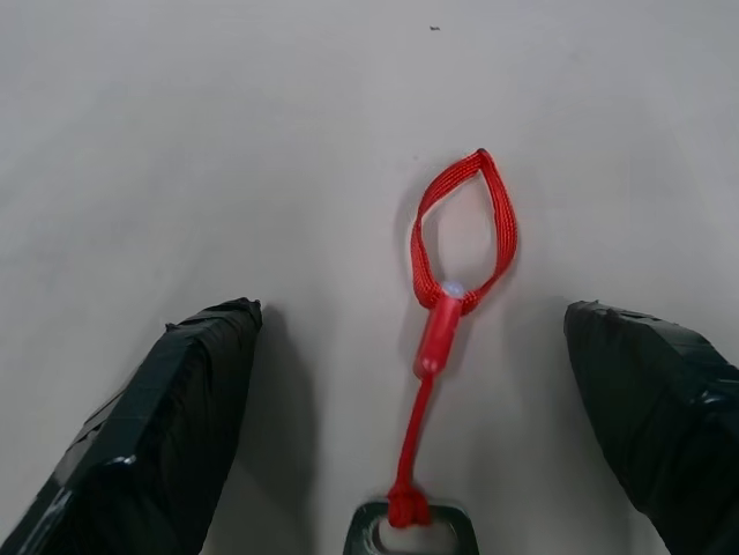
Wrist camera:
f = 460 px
- From the camera, how far is the red keychain @ (438, 335)? Tell me briefly.
- The depth is 3.6 inches.
- From the camera, how far is the surface at (657, 360)? Tell me briefly.
- The depth is 2.7 inches.
- From the camera, how far is the surface at (252, 268)? Tell me briefly.
- The depth is 4.4 inches.
- From the camera, how far is the surface at (665, 463)? Tell me briefly.
- The depth is 2.6 inches.
- From the camera, how far is the surface at (361, 176)? Tell me briefly.
- The depth is 4.9 inches.
- From the camera, how far is the surface at (508, 286)? Tell me briefly.
- The depth is 4.2 inches.
